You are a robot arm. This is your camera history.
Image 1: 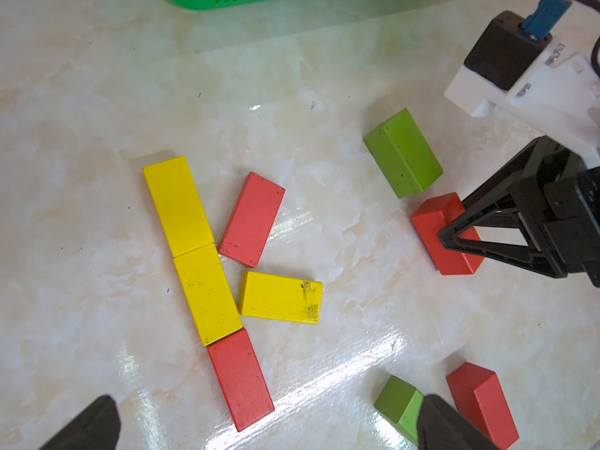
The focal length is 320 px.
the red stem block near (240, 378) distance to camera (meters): 0.214
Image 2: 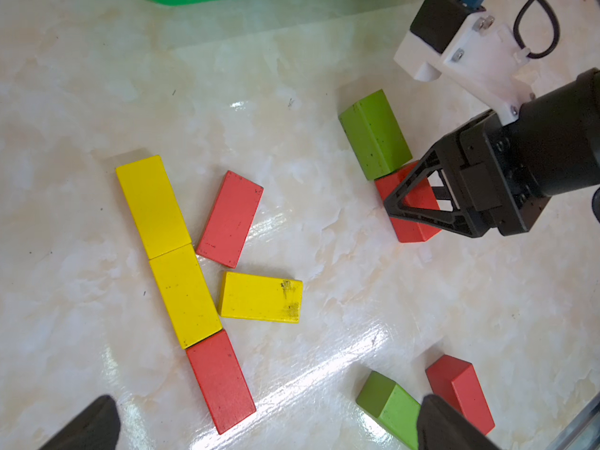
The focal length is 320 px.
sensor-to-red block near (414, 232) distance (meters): 0.275
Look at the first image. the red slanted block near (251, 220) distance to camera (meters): 0.228
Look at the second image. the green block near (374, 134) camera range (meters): 0.264
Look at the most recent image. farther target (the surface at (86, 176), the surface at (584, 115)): surface at (86, 176)
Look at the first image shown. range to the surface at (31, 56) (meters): 0.196
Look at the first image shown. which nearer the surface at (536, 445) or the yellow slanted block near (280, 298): yellow slanted block near (280, 298)
